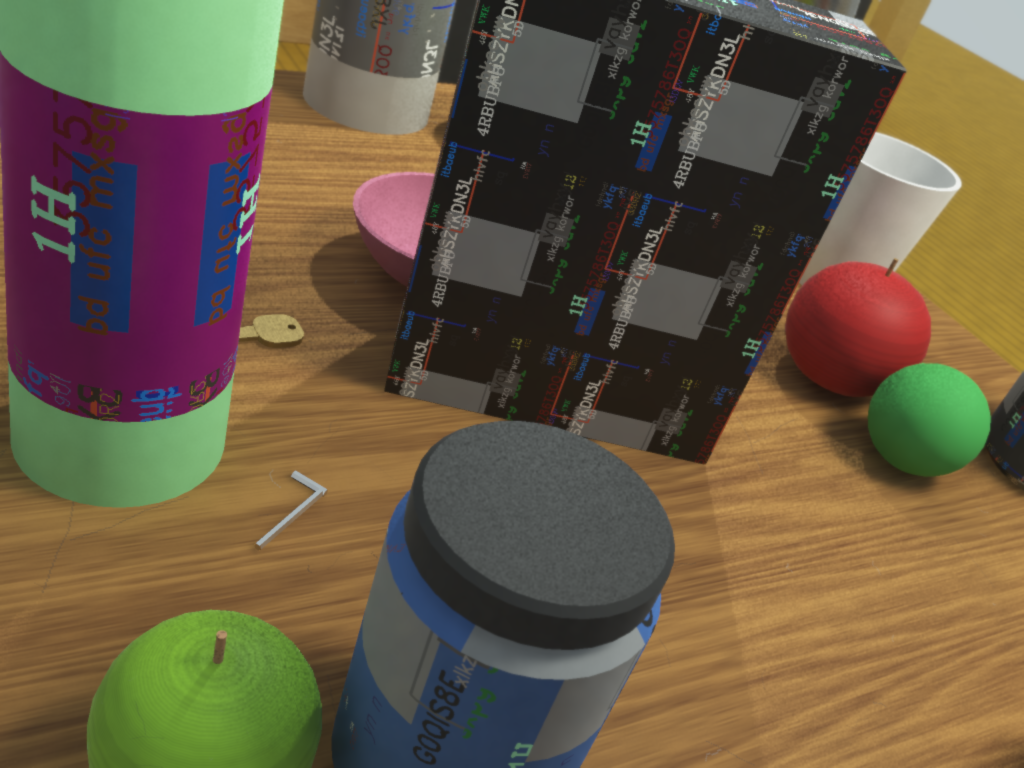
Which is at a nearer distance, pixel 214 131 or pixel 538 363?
pixel 214 131

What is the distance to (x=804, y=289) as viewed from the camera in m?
0.537

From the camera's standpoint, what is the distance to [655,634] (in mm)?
373

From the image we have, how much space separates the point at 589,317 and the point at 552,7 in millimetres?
128

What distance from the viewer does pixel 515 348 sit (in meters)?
0.430

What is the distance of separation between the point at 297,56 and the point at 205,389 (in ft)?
7.911

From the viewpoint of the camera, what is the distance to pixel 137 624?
317 millimetres

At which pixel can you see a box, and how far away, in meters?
[631, 208], 0.390 meters

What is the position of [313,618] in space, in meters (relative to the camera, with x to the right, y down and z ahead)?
(-0.067, 0.079, 0.337)

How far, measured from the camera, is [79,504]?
349 millimetres

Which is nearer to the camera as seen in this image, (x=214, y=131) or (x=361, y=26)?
(x=214, y=131)

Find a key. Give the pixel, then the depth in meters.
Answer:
[273,331], 0.454 meters

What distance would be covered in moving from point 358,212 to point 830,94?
0.238 metres

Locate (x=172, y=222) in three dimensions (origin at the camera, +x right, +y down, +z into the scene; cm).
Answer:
(-9.9, -4.7, 29.1)

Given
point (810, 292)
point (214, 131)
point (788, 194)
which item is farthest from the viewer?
point (810, 292)

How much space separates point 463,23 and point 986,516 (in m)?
2.229

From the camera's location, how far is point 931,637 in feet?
1.356

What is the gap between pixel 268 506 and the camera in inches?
14.65

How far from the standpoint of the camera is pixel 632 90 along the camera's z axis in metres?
0.362
